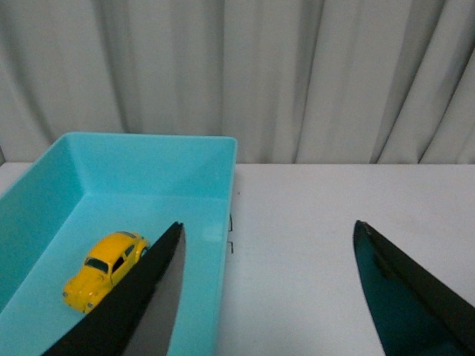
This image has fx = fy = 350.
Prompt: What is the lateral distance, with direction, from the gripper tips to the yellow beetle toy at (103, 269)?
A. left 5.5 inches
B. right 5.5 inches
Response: A

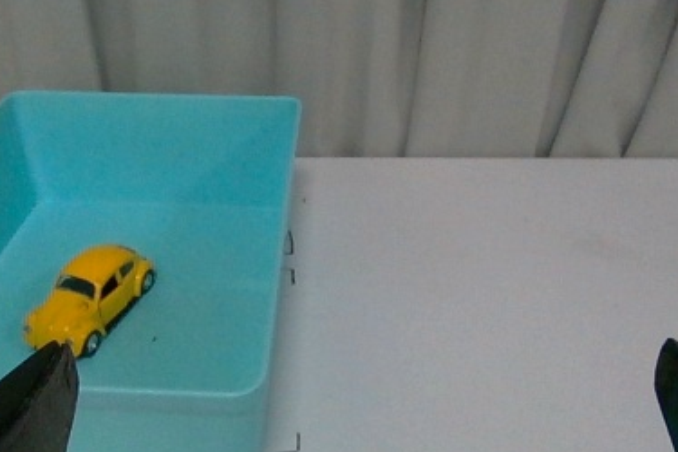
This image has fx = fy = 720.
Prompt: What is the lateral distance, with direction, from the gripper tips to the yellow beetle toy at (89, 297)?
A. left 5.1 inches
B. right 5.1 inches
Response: A

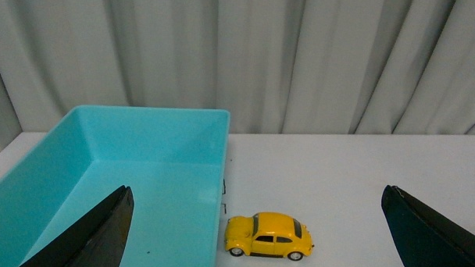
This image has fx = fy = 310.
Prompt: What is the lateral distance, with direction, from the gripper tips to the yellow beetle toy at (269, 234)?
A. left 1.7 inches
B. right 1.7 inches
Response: B

